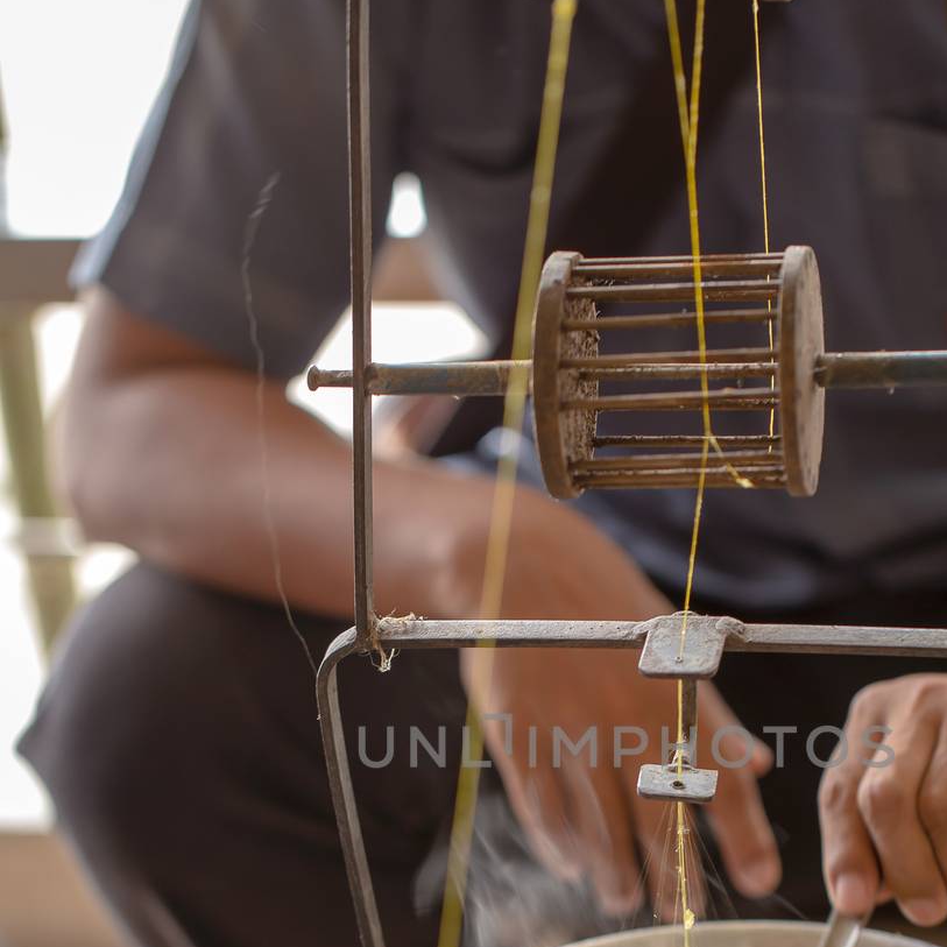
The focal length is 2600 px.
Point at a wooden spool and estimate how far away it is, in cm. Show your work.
Position in the image: (670, 374)
Opposite edges: (531, 377), (814, 370)
Size in pixels = √((814 - 531)² + (377 - 370)²) = 283 px
Physical size ≈ 10.2 cm
Depth = focal length · physical size / size in pixels = 2600 · 10.2 / 283 = 93.7 cm
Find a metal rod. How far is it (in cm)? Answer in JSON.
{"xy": [735, 637], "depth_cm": 97.0}
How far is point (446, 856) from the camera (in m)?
1.449
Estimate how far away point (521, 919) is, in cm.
142.0
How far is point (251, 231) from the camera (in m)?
1.388
